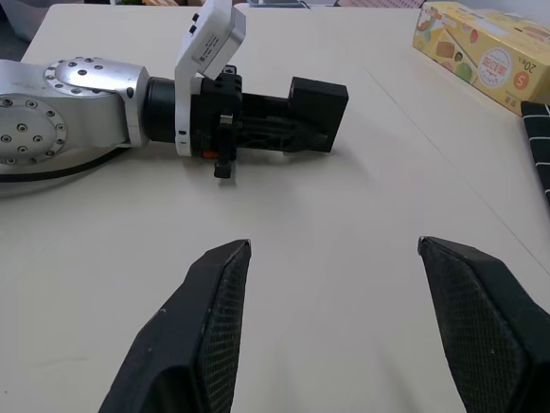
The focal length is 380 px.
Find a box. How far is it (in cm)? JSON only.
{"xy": [516, 69], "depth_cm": 41.9}
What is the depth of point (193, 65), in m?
0.241
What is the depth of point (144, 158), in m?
0.294
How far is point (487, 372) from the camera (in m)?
0.067
